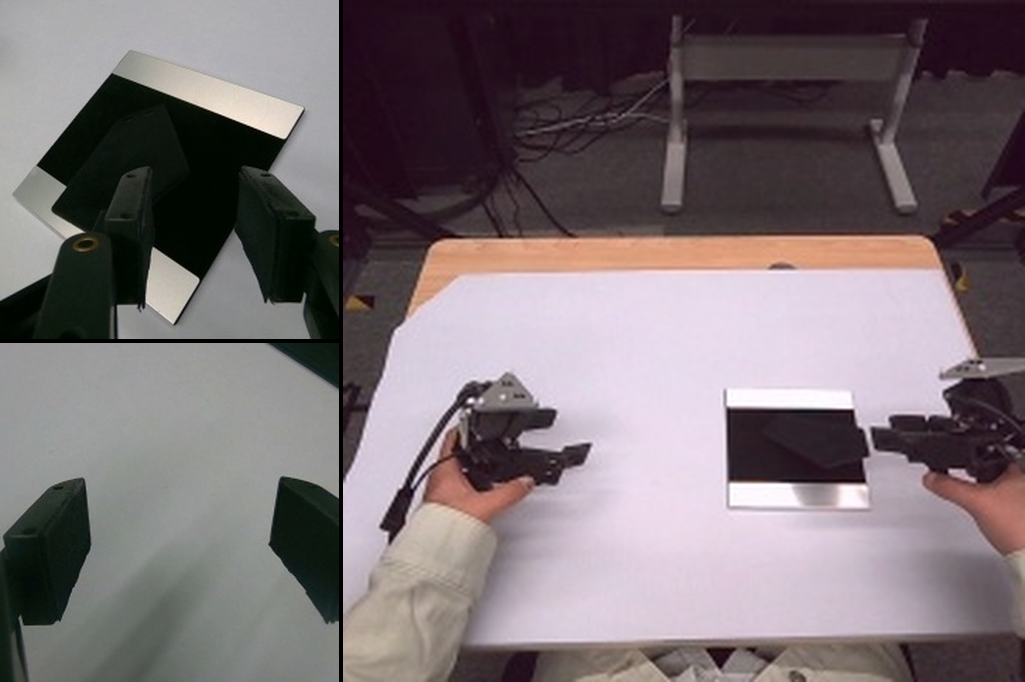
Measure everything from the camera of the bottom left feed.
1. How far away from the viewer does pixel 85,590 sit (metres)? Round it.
0.13 metres.
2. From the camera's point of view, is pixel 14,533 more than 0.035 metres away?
Yep.
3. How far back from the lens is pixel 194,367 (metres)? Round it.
0.21 metres.
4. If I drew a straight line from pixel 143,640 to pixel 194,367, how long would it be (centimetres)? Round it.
18 centimetres.
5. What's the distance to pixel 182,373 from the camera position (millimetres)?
209 millimetres.
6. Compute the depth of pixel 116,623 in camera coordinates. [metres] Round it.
0.13 metres.
